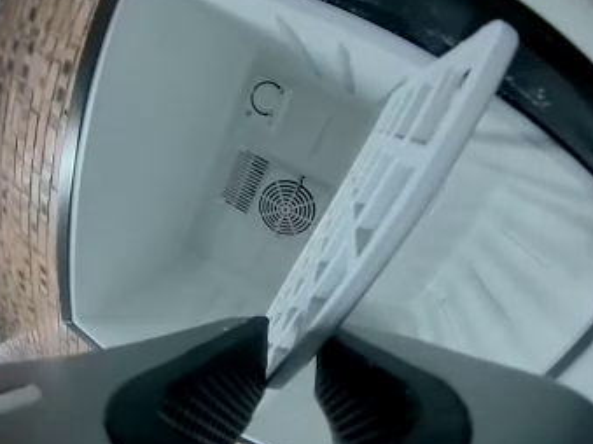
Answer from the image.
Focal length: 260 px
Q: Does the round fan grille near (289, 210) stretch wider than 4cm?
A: yes
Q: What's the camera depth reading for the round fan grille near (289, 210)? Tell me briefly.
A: The round fan grille near (289, 210) sits 35.9cm from the camera.
